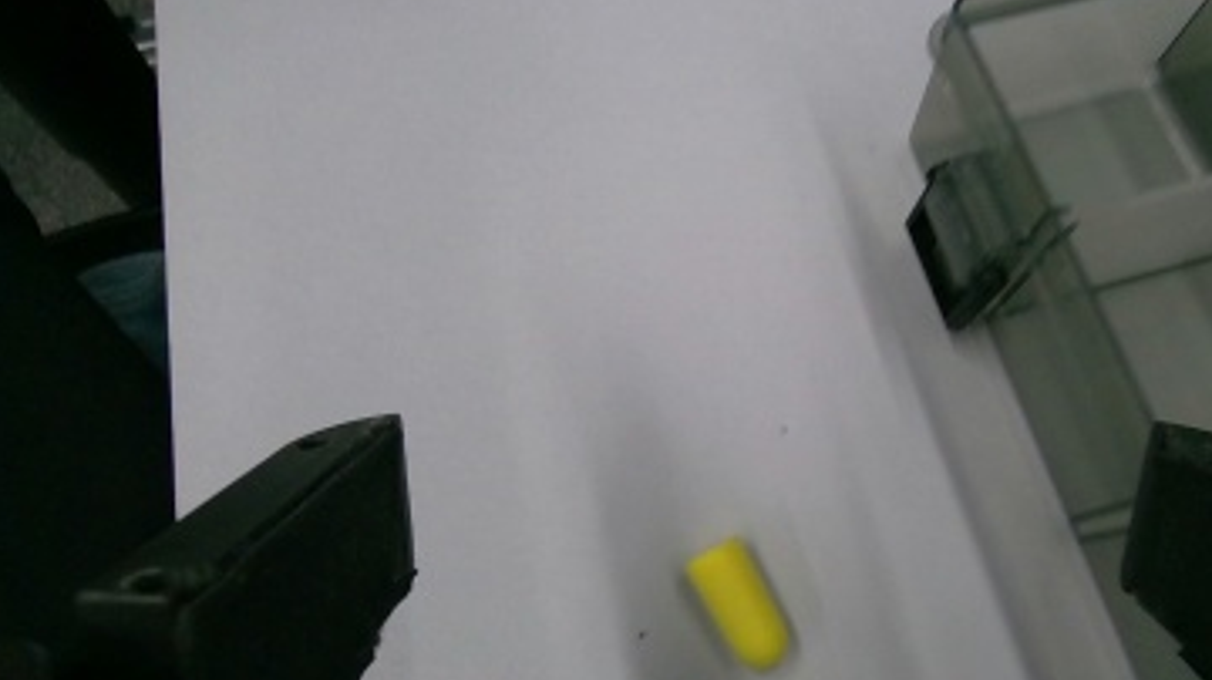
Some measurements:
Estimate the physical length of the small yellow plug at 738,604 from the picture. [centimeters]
Estimated 2.5 cm.
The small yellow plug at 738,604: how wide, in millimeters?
13 mm or so.
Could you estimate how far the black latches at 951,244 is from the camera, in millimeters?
That's 141 mm.
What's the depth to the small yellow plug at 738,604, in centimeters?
About 13.6 cm from the camera.
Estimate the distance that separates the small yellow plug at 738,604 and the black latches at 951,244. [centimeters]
Best guess: 8.0 cm.
